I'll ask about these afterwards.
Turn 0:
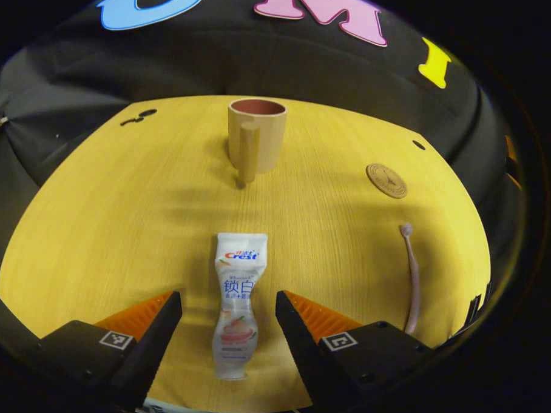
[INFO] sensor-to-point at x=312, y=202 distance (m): 0.25
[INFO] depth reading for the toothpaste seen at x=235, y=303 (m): 0.13
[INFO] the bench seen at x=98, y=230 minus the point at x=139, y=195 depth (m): -0.05
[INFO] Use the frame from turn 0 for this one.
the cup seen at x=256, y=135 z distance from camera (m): 0.18
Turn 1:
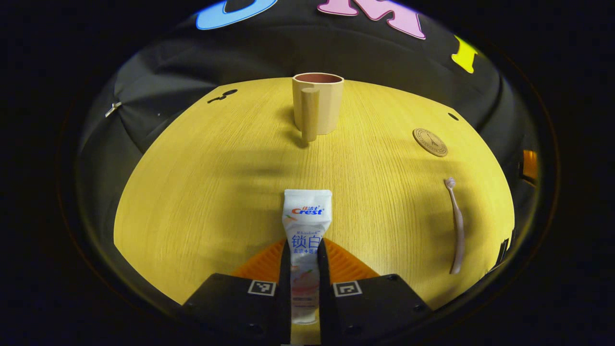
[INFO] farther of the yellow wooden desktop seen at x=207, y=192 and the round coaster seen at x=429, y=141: round coaster
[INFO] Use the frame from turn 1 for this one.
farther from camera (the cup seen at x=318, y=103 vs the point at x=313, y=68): point at x=313, y=68
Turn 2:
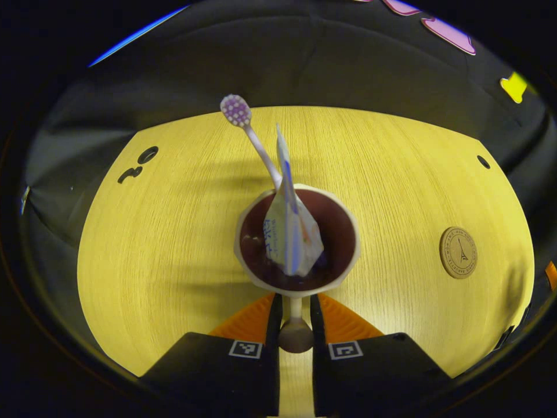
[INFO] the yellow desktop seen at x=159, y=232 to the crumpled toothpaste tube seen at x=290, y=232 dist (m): 0.21
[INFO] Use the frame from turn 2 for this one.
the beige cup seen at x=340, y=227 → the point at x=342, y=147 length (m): 0.21
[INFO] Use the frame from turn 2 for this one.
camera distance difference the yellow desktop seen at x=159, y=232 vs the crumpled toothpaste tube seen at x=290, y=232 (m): 0.12
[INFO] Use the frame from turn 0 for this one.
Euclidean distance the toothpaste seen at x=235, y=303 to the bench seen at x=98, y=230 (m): 0.19
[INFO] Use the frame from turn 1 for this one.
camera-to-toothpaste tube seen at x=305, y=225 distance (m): 0.13
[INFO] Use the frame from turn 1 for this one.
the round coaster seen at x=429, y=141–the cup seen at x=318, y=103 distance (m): 0.26
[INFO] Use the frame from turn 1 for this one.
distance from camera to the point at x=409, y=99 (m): 0.38
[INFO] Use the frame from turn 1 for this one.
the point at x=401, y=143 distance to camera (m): 0.23
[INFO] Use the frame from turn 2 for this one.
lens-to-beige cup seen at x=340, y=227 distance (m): 0.12
